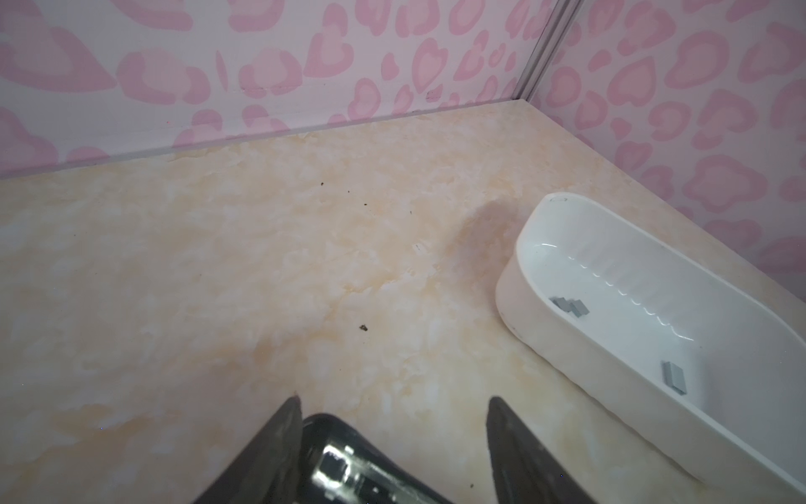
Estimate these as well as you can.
Say whether the arm needs to shift left or right to align with the tray at (536, 340).
Answer:
right
How far in front of the tool tip does the tray at (536, 340) sit along the gripper's axis, ignoring sideways offset in meters?
Answer:
0.116 metres
